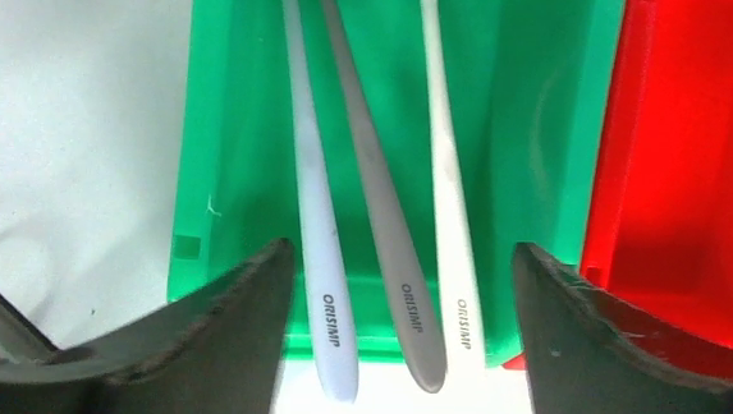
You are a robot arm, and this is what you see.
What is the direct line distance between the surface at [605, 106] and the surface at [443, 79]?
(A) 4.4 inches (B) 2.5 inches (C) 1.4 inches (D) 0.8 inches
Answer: B
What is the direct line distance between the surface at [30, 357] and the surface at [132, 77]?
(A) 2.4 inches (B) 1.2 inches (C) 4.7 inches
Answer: C
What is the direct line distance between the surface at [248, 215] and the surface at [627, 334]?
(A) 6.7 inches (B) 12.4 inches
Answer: A
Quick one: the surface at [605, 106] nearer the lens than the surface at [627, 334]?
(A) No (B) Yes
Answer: A
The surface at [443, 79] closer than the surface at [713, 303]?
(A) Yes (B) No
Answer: A
